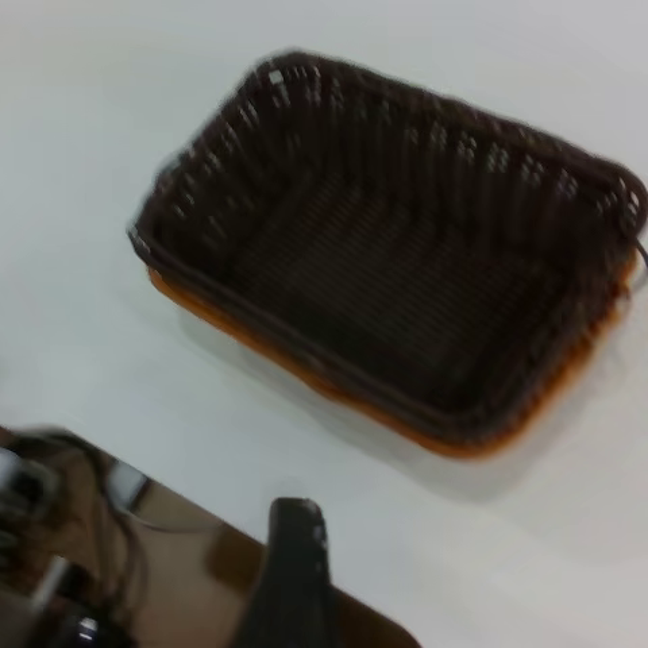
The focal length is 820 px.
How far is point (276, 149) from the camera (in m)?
0.70
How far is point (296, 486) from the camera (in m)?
0.61
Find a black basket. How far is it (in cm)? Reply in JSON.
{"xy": [392, 258], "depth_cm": 66.1}
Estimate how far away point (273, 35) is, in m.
0.83
